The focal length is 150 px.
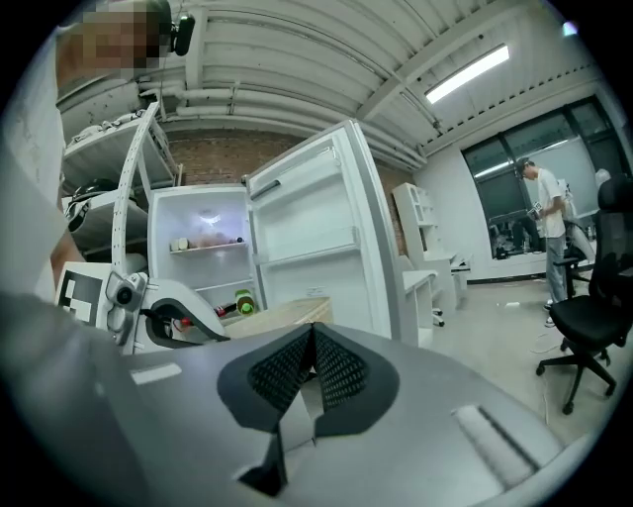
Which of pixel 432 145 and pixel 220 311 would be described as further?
pixel 432 145

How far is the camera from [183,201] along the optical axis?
1.813 ft

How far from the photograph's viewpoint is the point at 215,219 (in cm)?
81.3

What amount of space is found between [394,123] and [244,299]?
10.268 ft

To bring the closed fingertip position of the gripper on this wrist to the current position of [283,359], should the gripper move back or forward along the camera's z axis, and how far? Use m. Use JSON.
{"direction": "back", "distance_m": 0.034}

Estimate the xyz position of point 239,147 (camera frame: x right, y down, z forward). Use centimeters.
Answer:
(-77.2, -105.9, 123.9)

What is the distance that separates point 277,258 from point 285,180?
0.880 feet

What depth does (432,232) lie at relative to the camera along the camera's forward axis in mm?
2560

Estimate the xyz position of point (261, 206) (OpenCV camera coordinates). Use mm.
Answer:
(-203, -168, 529)

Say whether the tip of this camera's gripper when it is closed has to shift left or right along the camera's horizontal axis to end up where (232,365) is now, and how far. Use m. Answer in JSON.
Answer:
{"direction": "left", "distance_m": 0.029}

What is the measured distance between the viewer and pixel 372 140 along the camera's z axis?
1877 mm

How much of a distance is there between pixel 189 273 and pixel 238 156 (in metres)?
1.159

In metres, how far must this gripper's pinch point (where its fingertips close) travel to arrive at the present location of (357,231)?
0.307

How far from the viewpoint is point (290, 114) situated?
1238mm

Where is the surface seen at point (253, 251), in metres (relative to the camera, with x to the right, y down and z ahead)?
(-0.249, -0.001, 0.573)

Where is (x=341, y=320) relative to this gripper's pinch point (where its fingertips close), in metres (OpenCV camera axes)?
(0.086, 0.158, 0.320)

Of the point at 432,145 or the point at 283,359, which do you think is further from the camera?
the point at 432,145

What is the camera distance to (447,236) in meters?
2.548

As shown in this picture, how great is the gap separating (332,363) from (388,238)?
1.127 ft

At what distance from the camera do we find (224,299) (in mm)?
881

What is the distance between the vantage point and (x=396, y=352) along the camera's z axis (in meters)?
0.063

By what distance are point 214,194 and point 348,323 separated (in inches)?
30.33

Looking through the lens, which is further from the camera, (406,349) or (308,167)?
(308,167)

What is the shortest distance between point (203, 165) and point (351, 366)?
5.452 feet

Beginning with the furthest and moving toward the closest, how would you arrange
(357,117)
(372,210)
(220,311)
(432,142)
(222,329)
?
1. (432,142)
2. (357,117)
3. (220,311)
4. (372,210)
5. (222,329)

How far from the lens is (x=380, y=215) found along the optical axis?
0.360 metres

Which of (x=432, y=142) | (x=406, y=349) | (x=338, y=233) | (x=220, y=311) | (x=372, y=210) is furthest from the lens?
(x=432, y=142)
